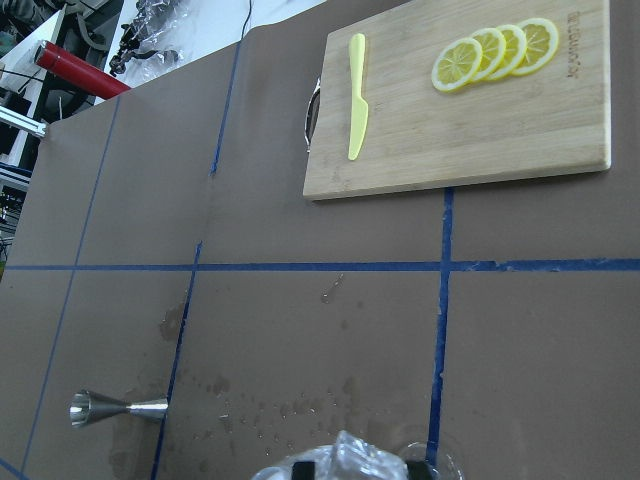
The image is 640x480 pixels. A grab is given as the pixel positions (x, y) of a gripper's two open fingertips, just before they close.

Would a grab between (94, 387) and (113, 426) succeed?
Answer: Yes

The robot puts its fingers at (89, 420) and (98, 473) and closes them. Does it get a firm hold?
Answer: No

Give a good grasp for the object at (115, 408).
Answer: [[98, 434], [105, 382]]

